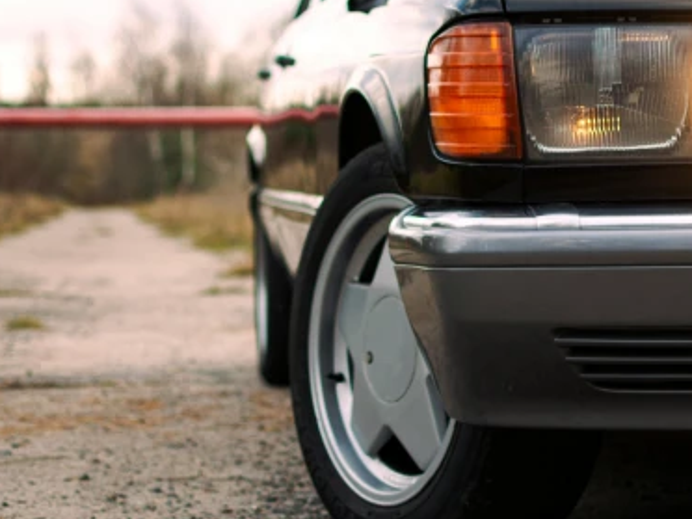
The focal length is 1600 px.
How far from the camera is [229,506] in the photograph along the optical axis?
3571 millimetres

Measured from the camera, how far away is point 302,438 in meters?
3.35

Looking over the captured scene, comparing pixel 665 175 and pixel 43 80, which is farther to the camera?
pixel 43 80

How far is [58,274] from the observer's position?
1179 centimetres

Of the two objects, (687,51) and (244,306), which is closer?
(687,51)

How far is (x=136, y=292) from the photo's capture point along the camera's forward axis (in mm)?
9760

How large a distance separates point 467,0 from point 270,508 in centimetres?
135

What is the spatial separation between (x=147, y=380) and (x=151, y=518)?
2.18 m

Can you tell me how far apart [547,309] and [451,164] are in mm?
318

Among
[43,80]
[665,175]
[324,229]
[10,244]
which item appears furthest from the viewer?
[43,80]

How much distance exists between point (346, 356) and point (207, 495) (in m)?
0.54

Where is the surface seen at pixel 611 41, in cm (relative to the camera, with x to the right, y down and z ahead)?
(44, -36, 260)

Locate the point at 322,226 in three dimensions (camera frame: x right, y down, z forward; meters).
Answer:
(-0.05, -0.07, 3.31)

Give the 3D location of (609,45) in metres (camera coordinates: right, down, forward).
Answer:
(0.43, -0.35, 2.60)

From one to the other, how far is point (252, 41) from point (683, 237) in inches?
1651

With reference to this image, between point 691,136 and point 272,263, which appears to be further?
point 272,263

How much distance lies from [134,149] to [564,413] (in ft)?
204

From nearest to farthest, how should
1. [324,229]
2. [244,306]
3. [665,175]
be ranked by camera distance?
[665,175] → [324,229] → [244,306]

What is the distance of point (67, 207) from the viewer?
5020cm

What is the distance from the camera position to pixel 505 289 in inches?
99.7

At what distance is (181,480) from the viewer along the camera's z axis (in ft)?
12.7

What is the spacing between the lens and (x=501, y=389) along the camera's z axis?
103 inches

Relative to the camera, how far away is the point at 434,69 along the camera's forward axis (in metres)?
2.74
